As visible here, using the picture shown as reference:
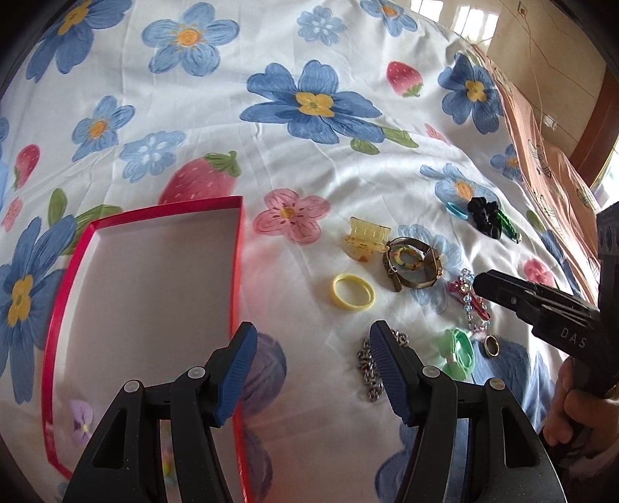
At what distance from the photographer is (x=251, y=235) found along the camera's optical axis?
230mm

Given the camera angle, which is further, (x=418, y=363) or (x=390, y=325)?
(x=390, y=325)

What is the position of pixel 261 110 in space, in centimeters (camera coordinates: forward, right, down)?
(36.4, -9.5, -28.2)

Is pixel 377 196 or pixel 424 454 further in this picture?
pixel 377 196

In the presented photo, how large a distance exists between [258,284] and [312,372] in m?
0.086

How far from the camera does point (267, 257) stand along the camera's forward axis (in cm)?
21.8

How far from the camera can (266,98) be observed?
14.66 inches

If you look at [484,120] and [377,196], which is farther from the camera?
[484,120]

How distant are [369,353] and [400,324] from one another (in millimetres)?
41

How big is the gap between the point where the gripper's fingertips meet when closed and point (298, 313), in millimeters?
60

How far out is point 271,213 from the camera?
0.249m

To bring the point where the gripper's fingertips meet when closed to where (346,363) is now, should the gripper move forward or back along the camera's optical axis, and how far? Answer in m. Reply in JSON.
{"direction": "forward", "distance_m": 0.038}

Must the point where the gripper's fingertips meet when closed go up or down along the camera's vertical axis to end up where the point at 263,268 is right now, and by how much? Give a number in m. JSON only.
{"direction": "up", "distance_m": 0.032}

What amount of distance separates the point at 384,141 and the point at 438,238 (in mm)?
230

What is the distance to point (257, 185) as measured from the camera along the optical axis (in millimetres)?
265

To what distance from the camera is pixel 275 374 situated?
157 mm

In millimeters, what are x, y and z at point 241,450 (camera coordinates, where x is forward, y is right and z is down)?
(108, -44, 112)

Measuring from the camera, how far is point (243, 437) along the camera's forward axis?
0.410ft

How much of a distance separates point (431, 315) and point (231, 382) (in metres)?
0.188

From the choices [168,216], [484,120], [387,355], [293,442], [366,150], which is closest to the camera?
[387,355]

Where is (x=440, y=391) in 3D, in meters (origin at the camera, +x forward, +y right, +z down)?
(0.062, 0.041, 0.041)

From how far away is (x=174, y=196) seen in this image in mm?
252

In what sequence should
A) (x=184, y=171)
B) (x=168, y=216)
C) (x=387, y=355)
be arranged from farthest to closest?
(x=184, y=171), (x=168, y=216), (x=387, y=355)

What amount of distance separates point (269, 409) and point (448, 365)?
0.457 ft

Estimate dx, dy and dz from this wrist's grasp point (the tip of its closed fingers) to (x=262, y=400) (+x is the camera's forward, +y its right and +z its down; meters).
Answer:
(0.014, -0.035, 0.058)

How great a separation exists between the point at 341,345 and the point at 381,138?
375 millimetres

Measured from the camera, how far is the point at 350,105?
40.9 cm
